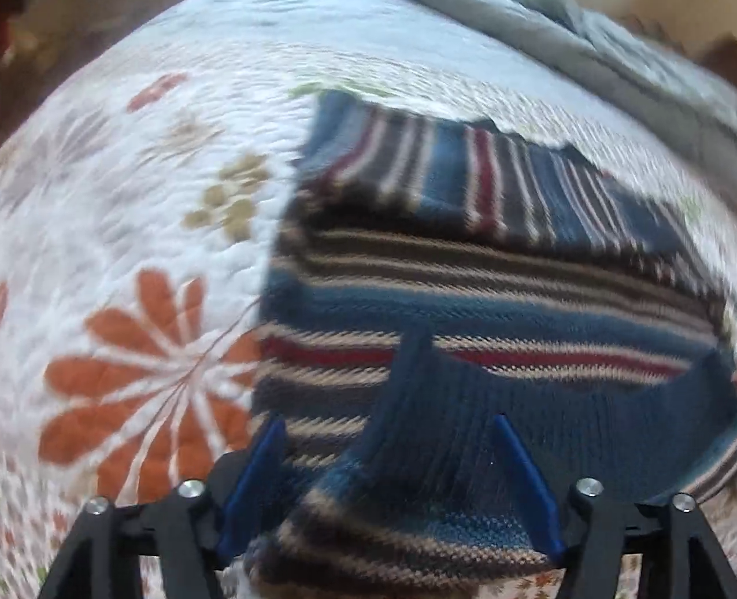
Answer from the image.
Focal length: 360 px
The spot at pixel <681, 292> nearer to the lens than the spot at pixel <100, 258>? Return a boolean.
false
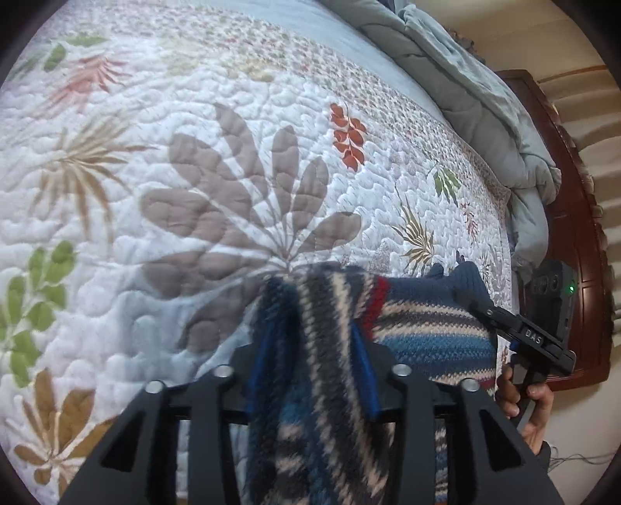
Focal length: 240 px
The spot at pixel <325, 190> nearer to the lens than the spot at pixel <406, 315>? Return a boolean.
false
